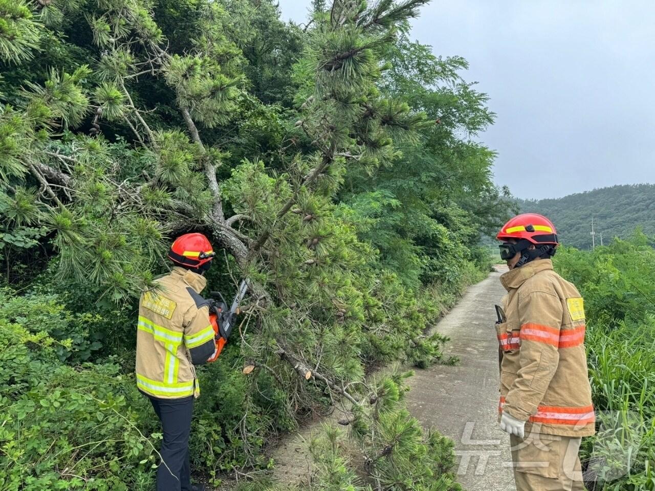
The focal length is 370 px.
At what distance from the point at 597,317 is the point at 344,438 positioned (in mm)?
4471

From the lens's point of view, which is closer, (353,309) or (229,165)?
(353,309)

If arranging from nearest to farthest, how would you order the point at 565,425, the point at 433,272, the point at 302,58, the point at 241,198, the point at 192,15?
the point at 565,425 → the point at 302,58 → the point at 241,198 → the point at 192,15 → the point at 433,272

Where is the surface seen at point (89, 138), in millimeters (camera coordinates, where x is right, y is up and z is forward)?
(-1745, 783, 2729)

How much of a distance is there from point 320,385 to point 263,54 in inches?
441

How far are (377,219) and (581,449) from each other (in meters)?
3.96

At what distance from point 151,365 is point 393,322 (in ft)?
10.2

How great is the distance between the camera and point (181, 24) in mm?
8188

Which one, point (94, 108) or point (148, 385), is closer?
point (148, 385)

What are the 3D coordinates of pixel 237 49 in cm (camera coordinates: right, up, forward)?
(-127, 274, 521)

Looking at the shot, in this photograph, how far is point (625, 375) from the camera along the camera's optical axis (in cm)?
335

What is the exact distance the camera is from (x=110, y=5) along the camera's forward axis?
3.67m

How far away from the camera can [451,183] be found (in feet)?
29.6

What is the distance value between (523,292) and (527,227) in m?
0.40

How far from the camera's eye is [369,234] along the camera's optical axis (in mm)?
7035

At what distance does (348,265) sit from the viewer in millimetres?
2969

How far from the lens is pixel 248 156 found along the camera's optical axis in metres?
7.41

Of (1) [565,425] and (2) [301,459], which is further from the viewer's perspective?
(2) [301,459]

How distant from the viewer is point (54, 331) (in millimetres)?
3238

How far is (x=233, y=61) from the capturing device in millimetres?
4832

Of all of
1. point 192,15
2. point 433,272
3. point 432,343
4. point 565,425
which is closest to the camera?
point 565,425

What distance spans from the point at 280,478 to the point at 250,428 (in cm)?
50

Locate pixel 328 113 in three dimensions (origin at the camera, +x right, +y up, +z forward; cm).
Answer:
(1, 89, 250)
